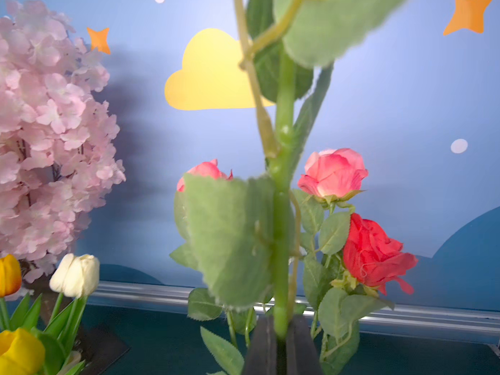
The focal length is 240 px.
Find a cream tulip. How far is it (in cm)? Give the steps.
Location: (75, 276)
Opposite edges: (53, 274), (98, 277)
Size in pixels = sqrt((98 - 53)^2 + (277 - 274)^2) = 45 px
Real size ≈ 5.4 cm
Distance from the camera = focal length * real size / size in pixels = 240 * 5.4 / 45 = 28.8 cm
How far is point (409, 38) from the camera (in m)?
0.39
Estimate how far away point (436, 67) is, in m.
0.39
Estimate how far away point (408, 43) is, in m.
0.39
